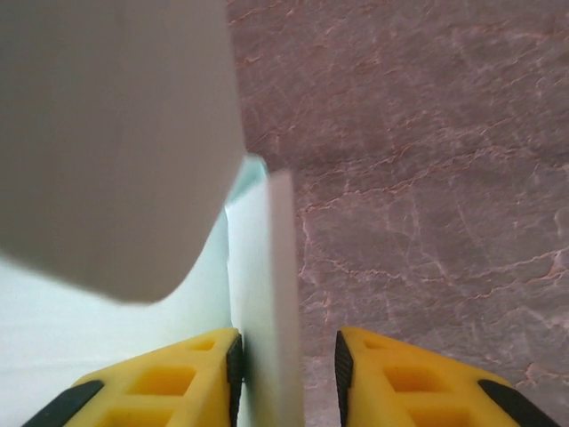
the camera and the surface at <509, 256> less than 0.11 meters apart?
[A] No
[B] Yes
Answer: A
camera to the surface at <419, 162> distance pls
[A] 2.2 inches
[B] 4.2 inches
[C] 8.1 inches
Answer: C
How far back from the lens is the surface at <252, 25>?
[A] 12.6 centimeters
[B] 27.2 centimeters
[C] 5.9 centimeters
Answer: B
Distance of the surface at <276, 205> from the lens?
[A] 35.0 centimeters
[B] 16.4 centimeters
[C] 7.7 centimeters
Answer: C
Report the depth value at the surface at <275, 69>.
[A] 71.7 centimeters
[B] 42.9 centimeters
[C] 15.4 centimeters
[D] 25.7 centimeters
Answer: D
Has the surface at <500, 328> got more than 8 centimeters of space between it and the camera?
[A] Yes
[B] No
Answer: A
